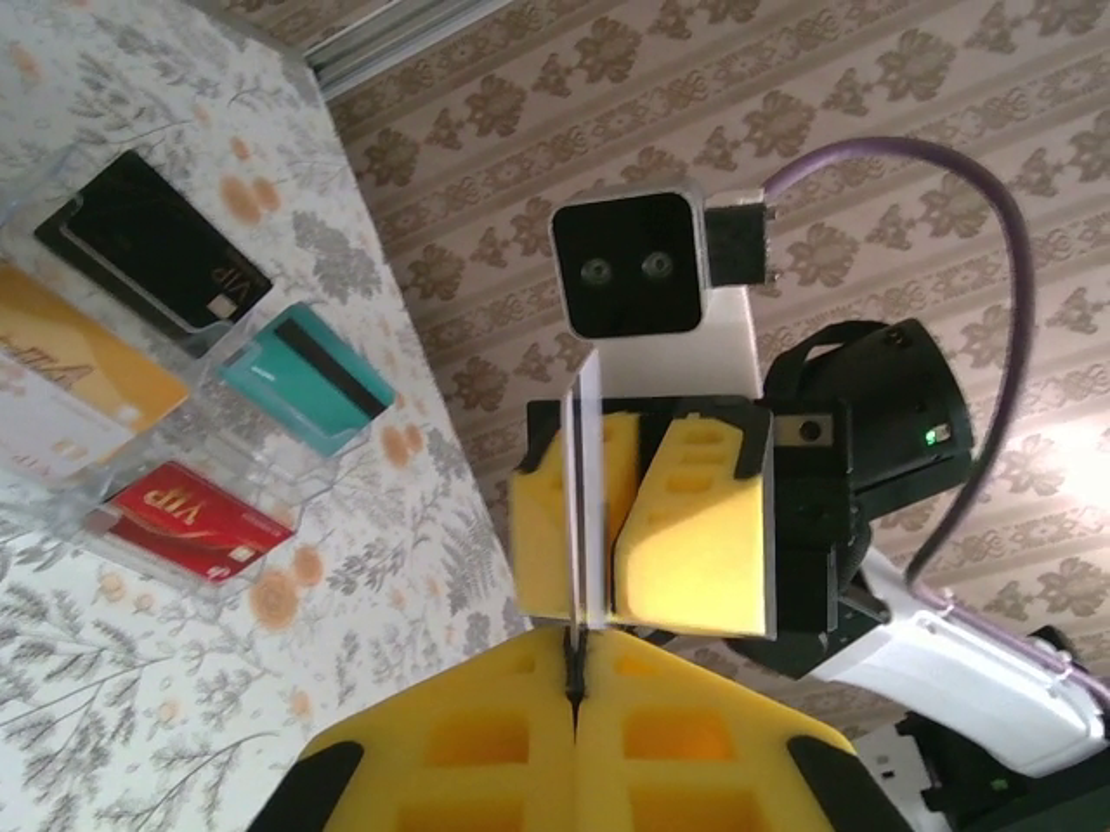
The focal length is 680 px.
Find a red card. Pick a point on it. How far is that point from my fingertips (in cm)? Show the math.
Where the fingertips would meet: pixel (573, 664), depth ≈ 9.4 cm
Red card: pixel (182, 519), depth ≈ 33.9 cm
Forward = object depth - fingertip depth = 33.9 - 9.4 = 24.5 cm
Right of the fingertips ≈ -19.3 cm
Down from the fingertips ≈ 1.7 cm
Distance = sqrt(forward^2 + right^2 + down^2) = sqrt(24.5^2 + (-19.3)^2 + 1.7^2) = 31.2 cm
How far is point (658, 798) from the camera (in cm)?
5.6
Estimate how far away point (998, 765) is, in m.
0.392
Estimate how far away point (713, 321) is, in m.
0.204
